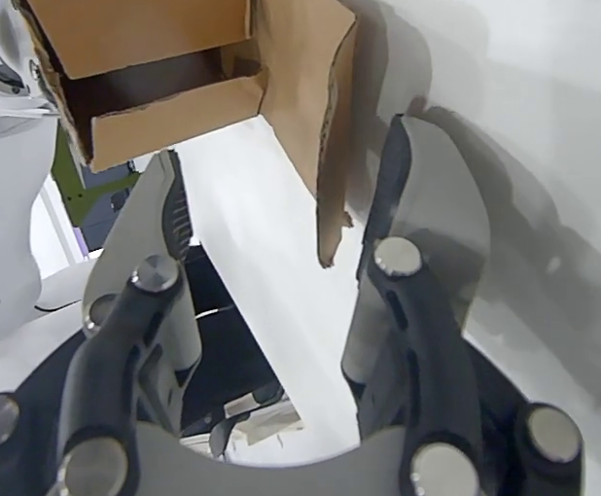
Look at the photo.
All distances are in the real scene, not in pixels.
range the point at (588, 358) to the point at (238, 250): 317 millimetres
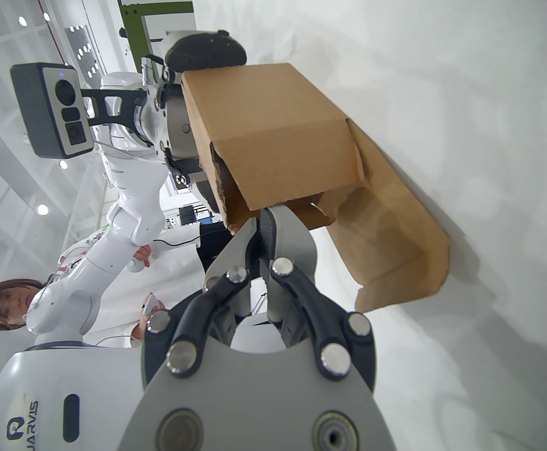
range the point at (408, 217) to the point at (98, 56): 7659 millimetres
